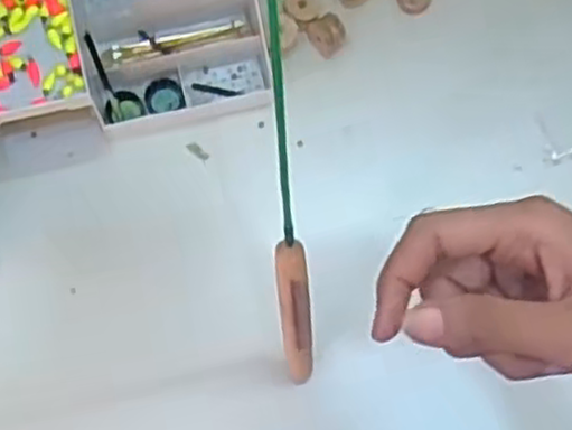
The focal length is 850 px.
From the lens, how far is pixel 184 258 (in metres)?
0.685

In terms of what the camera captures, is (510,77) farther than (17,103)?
Yes

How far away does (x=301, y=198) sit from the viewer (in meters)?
0.692

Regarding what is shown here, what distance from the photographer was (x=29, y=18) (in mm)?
624

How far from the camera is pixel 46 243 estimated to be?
2.213 ft

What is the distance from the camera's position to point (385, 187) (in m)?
0.710

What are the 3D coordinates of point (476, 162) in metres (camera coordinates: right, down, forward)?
(0.156, -0.043, 0.710)

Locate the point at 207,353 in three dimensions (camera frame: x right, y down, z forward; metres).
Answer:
(-0.063, 0.110, 0.679)

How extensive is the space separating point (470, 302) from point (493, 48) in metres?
0.458

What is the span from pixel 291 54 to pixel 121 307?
0.820 feet

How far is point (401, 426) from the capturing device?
2.180 feet

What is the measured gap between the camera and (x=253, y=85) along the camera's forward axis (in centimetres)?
70.8

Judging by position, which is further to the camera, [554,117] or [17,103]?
[554,117]

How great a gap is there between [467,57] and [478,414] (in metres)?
0.291

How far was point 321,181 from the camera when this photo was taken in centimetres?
70.1

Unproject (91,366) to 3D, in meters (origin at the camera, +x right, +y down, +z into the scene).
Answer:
(-0.154, 0.120, 0.669)

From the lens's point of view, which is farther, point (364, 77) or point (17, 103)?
point (364, 77)

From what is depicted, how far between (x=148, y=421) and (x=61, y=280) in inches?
5.16

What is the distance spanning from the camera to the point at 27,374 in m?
0.660

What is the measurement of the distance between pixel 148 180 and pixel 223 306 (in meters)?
0.118

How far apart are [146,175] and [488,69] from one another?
0.984ft
